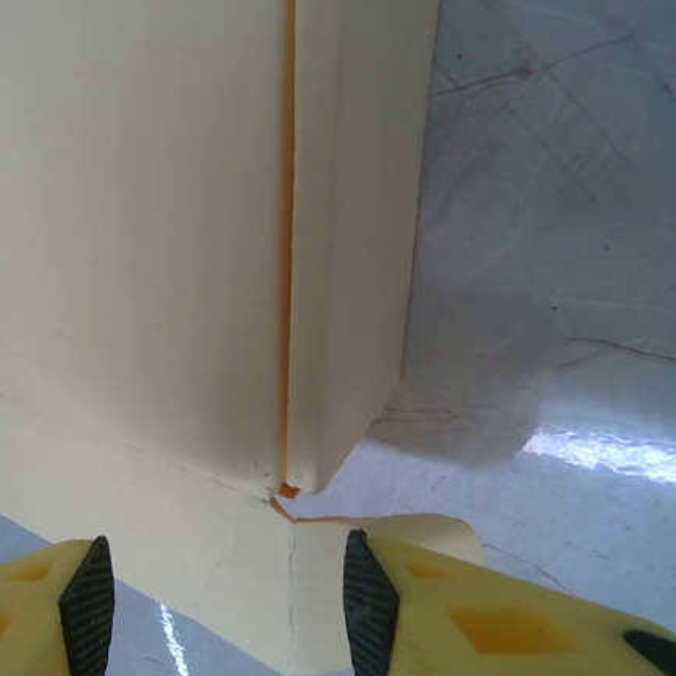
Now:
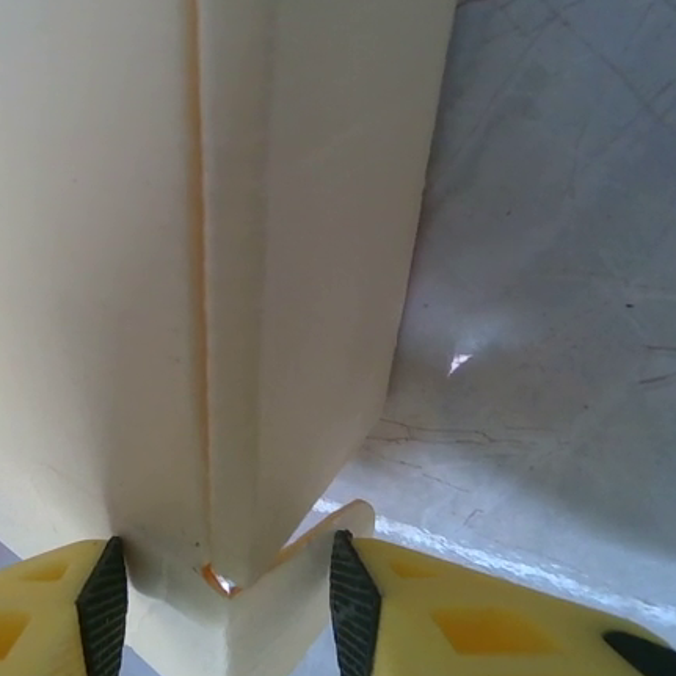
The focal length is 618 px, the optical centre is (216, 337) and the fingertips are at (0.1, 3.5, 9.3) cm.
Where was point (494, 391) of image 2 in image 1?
[458, 376]
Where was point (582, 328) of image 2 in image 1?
[522, 325]
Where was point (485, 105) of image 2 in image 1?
[457, 162]
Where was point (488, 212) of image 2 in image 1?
[457, 238]
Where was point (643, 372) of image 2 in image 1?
[564, 358]
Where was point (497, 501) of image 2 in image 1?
[458, 468]
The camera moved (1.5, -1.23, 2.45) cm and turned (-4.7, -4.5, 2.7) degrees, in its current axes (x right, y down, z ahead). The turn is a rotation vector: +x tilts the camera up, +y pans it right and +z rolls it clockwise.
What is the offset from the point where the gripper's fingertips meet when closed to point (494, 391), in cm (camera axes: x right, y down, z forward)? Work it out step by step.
Match in image 1: (458, 376)
Lens distortion: small
Without the rotation = (458, 376) rotated by (4.7, 4.5, -2.7) degrees = (516, 313)
Shift in y = 313 − 391 = -78 px
Pixels from centre = 313 − 337 = -24 px
Depth = (focal length × move down − pixels from centre × move ahead) / shift = (618 × (-1.23) − (-24) × 2.45) / (-78) = (-760.14 − (-58.8)) / (-78) = -701.34 / (-78) = 9.0 cm
Right of the camera = (x − centre x) × depth / focal length = (494 − 216) × 9.0 / 618 = 4.0 cm
Down from the camera = (y − centre y) × depth / focal length = (391 − 337) × 9.0 / 618 = 0.8 cm
From the fingertips = (right, down, depth) − fingertips = (4.0, 0.8, 9.0) − (0.1, 3.5, 9.3) = (3.9, -2.7, -0.3) cm
Between the fingers? no
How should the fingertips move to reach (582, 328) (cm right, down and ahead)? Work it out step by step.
Match in image 1: (522, 325)
Lens distortion: small
Without the rotation = (522, 325) rotated by (4.7, 4.5, -2.7) degrees = (585, 256)
Shift in y = 256 − 328 = -72 px
Pixels from centre = 256 − 337 = -81 px
Depth = (focal length × move down − pixels from centre × move ahead) / shift = (618 × (-1.23) − (-81) × 2.45) / (-72) = (-760.14 − (-198.45)) / (-72) = -561.69 / (-72) = 7.8 cm
Right of the camera = (x − centre x) × depth / focal length = (582 − 216) × 7.8 / 618 = 4.6 cm
Down from the camera = (y − centre y) × depth / focal length = (328 − 337) × 7.8 / 618 = -0.1 cm
From the fingertips = (right, down, depth) − fingertips = (4.6, -0.1, 7.8) − (0.1, 3.5, 9.3) = (4.5, -3.6, -1.5) cm
Between the fingers? no
